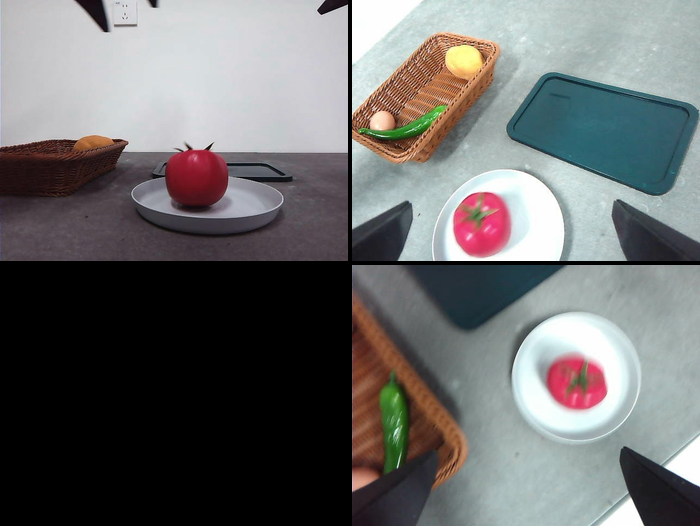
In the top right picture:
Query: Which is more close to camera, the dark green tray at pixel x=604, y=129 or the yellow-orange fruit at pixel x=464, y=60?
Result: the dark green tray
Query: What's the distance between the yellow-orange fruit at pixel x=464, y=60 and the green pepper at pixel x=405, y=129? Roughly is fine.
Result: about 0.17 m
